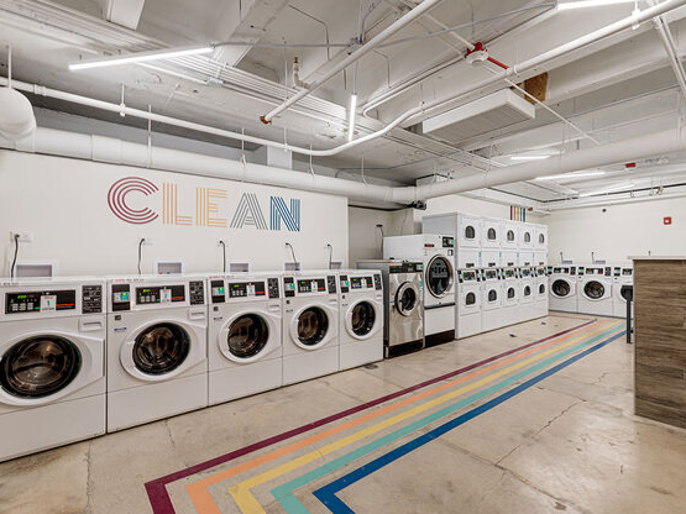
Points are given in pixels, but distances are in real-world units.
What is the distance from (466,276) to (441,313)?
0.88 metres

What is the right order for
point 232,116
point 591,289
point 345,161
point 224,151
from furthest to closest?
point 591,289, point 345,161, point 224,151, point 232,116

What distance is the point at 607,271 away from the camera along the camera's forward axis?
7216 millimetres

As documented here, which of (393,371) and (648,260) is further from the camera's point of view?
(393,371)

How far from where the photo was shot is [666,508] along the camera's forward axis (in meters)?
1.69

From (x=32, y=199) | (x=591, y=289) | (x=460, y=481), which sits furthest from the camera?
(x=591, y=289)

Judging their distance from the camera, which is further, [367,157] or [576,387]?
[367,157]

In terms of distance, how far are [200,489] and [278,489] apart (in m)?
0.47

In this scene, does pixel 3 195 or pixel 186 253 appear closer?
pixel 3 195

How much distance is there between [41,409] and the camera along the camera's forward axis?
247cm

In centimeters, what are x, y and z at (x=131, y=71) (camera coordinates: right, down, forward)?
(-180, -160, 292)

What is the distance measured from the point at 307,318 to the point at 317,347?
0.37 metres

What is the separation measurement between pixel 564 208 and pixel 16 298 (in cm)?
1070

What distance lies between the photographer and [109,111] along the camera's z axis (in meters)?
3.77

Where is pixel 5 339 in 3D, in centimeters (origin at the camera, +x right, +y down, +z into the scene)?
(-228, 56, 237)

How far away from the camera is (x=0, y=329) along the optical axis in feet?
7.74

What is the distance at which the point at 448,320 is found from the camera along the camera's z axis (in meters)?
5.41

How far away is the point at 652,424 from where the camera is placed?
254 centimetres

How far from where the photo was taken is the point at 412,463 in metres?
2.17

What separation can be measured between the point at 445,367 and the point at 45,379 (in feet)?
12.7

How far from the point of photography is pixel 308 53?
10.1 ft

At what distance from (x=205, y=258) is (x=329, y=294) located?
1561mm

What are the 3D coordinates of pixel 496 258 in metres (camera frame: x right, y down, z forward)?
(3.03, 0.04, 6.30)
